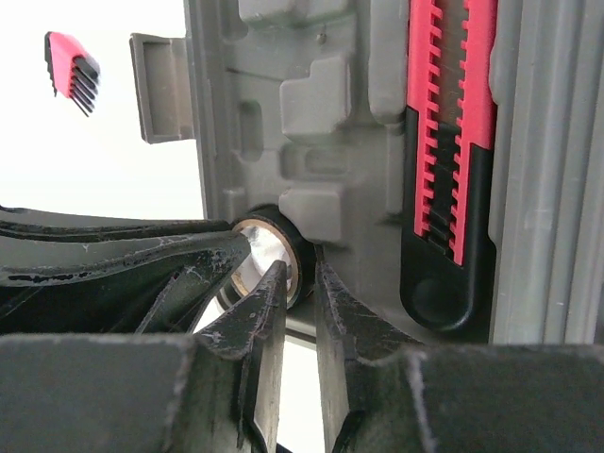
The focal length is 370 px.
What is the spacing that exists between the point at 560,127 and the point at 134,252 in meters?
0.119

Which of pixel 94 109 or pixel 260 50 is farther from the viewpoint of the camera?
pixel 94 109

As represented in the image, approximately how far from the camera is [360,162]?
0.130 meters

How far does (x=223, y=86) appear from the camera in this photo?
15.4cm

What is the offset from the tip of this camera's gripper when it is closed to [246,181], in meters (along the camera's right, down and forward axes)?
(-0.023, -0.036, 0.010)

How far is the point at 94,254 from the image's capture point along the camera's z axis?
0.101 meters

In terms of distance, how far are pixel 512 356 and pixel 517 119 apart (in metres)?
0.075

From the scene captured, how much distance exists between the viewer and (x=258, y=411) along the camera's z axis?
0.061m

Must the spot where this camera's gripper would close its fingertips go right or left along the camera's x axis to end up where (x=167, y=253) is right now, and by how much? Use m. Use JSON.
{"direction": "left", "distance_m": 0.043}

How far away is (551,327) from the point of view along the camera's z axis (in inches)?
3.74

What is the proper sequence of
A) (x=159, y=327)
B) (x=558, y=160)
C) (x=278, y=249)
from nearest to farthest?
(x=558, y=160), (x=159, y=327), (x=278, y=249)

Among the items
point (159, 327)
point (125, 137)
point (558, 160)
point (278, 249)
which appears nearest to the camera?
point (558, 160)

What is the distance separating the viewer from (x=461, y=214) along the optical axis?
102mm

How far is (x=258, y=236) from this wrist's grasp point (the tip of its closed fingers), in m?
0.022

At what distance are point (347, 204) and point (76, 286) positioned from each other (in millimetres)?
87

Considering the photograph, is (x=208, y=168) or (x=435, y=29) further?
(x=208, y=168)

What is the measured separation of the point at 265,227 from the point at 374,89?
65 millimetres

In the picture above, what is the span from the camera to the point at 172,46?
0.482 ft

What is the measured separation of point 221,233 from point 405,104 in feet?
0.277

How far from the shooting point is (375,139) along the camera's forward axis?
126 millimetres

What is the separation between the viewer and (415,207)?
110 millimetres

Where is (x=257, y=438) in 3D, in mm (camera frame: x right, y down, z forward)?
(-9, 40, 68)

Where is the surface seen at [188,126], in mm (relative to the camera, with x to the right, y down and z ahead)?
(-50, -43, 158)

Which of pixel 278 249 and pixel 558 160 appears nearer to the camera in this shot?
pixel 558 160

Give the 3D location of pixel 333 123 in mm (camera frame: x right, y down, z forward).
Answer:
(10, -35, 124)

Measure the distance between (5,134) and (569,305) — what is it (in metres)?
0.432

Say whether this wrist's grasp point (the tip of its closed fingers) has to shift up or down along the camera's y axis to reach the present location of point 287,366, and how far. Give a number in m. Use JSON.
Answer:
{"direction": "down", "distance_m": 0.055}
